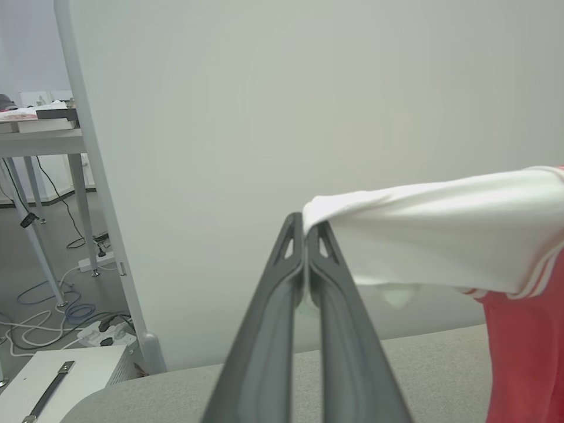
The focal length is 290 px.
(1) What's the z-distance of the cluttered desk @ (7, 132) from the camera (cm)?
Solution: Around 67.2 cm.
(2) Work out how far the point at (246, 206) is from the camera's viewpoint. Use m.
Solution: Looks like 0.628 m.
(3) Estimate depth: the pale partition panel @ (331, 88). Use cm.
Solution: Looks like 53.9 cm.
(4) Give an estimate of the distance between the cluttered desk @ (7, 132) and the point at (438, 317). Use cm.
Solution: About 113.8 cm.
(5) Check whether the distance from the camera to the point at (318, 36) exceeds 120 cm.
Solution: No
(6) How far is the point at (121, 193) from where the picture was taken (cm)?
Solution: It's about 61.5 cm away.
